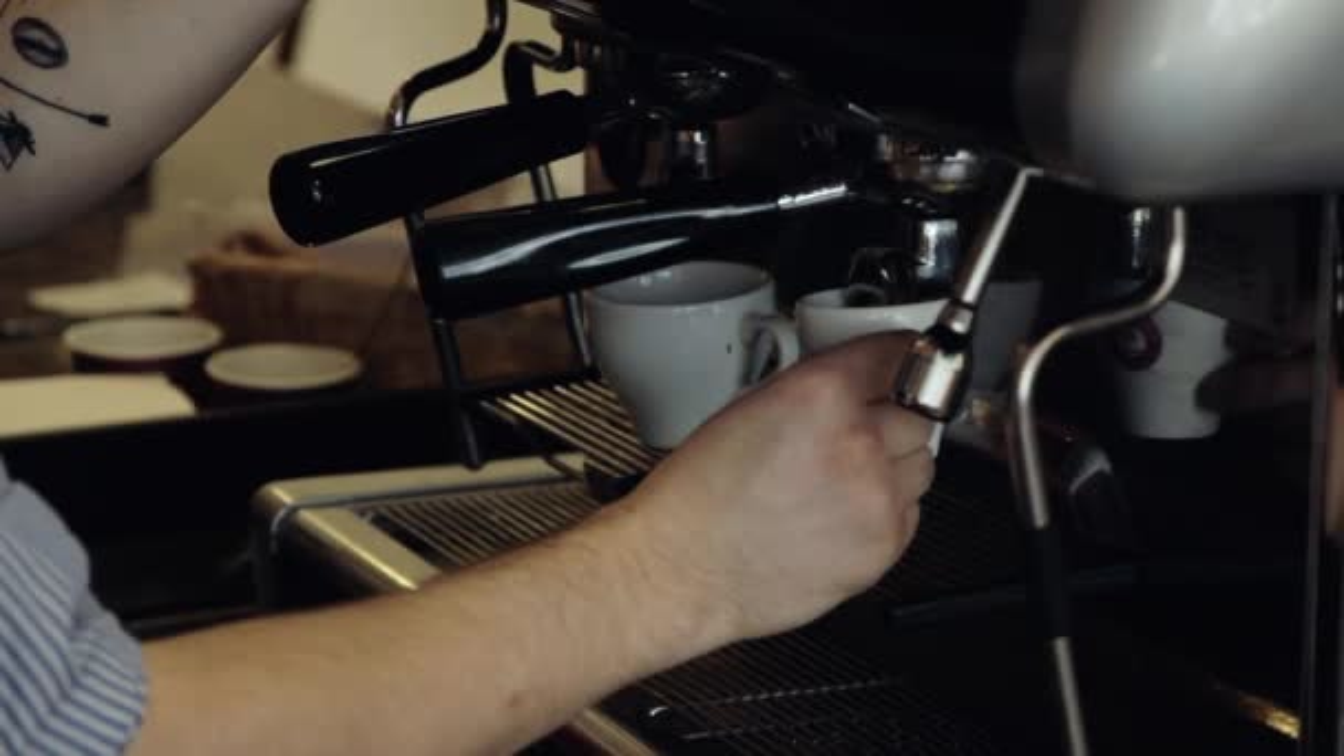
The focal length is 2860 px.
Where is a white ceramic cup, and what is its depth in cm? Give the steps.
Location: (677, 343)
Edge pixels: (626, 407), (743, 266)
Size in pixels = sqrt((743 - 626)^2 + (407 - 266)^2) = 183 px
Actual size: about 8.5 cm
Depth = focal length * actual size / size in pixels = 2860 * 8.5 / 183 = 132.8 cm
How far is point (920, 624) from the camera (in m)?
1.185
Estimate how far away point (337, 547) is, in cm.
146.9
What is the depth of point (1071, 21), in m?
0.910
